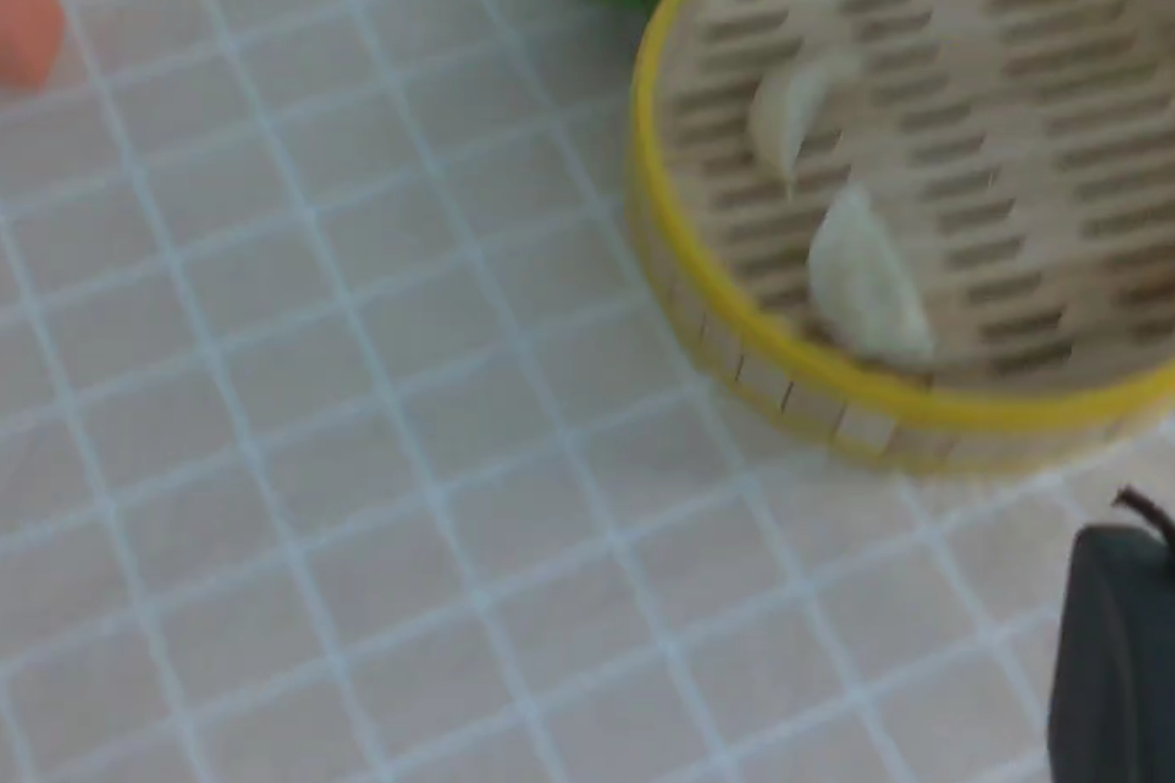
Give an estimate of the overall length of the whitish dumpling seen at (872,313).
It measures roughly 5.5 centimeters.
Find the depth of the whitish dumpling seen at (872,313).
Roughly 49.4 centimeters from the viewpoint.
